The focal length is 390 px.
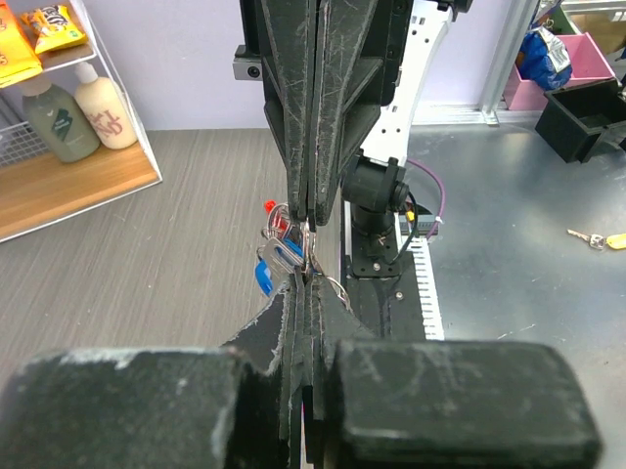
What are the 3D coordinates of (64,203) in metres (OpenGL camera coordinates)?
(-0.443, 0.059, -0.674)

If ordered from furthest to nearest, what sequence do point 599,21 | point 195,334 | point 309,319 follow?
point 599,21 > point 195,334 > point 309,319

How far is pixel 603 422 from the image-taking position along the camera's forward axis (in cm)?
43.7

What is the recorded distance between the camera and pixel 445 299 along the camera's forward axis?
540 millimetres

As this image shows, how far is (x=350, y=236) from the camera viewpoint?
0.604m

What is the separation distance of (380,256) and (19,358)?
52.7cm

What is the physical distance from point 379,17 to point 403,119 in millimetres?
342

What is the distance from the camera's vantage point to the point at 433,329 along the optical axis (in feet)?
1.686

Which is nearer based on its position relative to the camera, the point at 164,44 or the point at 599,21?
the point at 164,44

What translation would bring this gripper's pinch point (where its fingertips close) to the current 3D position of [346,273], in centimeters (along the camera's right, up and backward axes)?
(5.2, -3.6, -42.4)

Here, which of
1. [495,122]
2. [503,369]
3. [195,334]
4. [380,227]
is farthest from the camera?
[495,122]

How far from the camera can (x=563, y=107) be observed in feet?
2.148

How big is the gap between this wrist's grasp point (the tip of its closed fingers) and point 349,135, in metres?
0.066

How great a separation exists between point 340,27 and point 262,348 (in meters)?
0.102

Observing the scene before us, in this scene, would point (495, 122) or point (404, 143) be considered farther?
point (495, 122)

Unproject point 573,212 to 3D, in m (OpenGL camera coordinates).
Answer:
(0.421, 0.039, -0.615)

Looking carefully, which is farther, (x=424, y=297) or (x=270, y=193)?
(x=270, y=193)

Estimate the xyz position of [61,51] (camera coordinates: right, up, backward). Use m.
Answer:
(-0.334, 0.245, -0.502)

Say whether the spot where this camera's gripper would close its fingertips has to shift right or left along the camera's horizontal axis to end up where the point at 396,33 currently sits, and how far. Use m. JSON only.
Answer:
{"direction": "right", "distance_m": 0.038}

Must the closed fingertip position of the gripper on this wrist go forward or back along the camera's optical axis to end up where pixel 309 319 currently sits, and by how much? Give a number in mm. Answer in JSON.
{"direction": "back", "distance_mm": 53}

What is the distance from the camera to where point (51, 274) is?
0.601m

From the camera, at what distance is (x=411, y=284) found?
555 millimetres

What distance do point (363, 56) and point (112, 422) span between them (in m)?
0.162

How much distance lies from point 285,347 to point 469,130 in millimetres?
773

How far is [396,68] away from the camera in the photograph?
170 mm

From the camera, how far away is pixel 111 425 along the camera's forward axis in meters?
0.030

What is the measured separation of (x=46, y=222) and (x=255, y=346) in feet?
2.436
